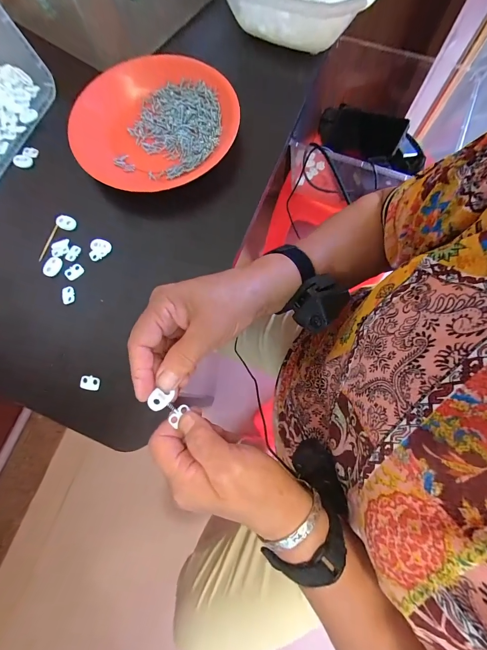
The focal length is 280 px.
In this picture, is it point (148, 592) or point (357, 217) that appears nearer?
point (357, 217)

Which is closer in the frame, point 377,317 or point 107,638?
point 377,317

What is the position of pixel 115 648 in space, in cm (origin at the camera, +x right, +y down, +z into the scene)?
(-42.0, 106.6, 93.5)

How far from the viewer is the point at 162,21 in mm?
472

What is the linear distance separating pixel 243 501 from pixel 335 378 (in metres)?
0.137

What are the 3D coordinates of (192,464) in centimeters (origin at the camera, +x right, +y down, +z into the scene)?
(-3.6, 9.8, 19.9)

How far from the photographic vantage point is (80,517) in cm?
111.0

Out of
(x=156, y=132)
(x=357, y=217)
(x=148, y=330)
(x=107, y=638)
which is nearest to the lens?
(x=148, y=330)

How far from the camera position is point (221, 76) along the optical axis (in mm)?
337

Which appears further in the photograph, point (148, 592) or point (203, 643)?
point (148, 592)

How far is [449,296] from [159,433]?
0.217m

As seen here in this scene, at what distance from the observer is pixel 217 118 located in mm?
340

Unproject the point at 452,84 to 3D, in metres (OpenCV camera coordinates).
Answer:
(0.448, -0.515, 0.610)

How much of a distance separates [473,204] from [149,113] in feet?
1.205

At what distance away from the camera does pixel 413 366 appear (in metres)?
0.187

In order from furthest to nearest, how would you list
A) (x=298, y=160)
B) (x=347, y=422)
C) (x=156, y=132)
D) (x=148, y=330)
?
1. (x=298, y=160)
2. (x=156, y=132)
3. (x=347, y=422)
4. (x=148, y=330)

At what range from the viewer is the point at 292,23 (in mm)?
326

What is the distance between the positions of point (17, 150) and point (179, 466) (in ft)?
1.365

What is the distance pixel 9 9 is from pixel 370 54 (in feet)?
2.098

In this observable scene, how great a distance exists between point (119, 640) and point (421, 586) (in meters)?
1.309

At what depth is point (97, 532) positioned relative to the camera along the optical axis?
1.103 m

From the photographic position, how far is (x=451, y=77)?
59.4 cm

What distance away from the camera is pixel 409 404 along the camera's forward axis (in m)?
0.183
